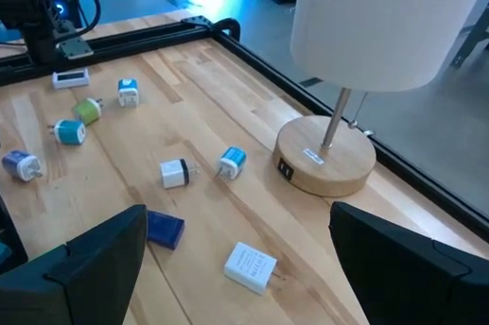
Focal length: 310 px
Operator: Distance between end-effector fingertips and the white block at pixel (249, 267)? No need to be exact. Use a full sentence.
Robot: Measured at the fingertips, my distance to the white block at pixel (249, 267) is 23 cm.
Operator: Distance between end-effector fingertips and the dark blue block at pixel (164, 230)? No need to be exact. Use a full sentence.
Robot: Measured at the fingertips, my distance to the dark blue block at pixel (164, 230) is 26 cm.
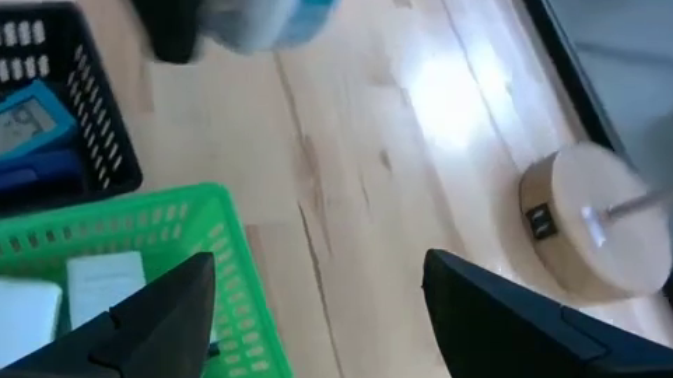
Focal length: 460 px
Operator: Distance between end-effector fingertips and the green basket at pixel (248, 301)? No need to be exact. Use a full sentence.
Robot: Measured at the fingertips, my distance to the green basket at pixel (248, 301) is 12 cm.
Operator: Distance between end-effector fingertips and the blue clock at pixel (2, 123)? No need to be exact. Use a full sentence.
Robot: Measured at the fingertips, my distance to the blue clock at pixel (2, 123) is 22 cm.
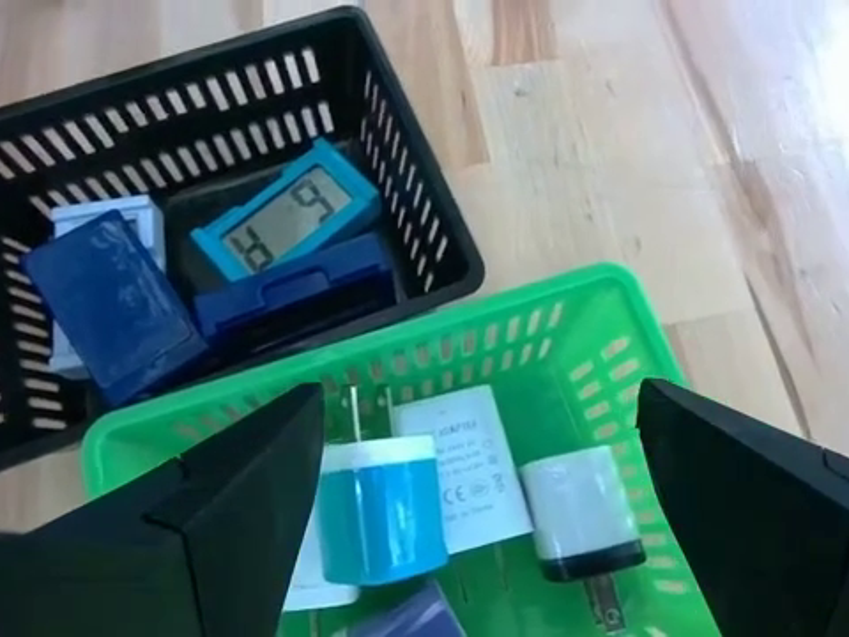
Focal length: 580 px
Operator: Distance between end-effector fingertips and the teal-and-white cylinder at pixel (381, 510)? No need to be exact. Use a full sentence.
Robot: Measured at the fingertips, my distance to the teal-and-white cylinder at pixel (381, 510) is 5 cm.
Operator: Distance between end-effector fingertips and the white plug at pixel (579, 514)? No need to be exact. Use a full sentence.
Robot: Measured at the fingertips, my distance to the white plug at pixel (579, 514) is 7 cm.
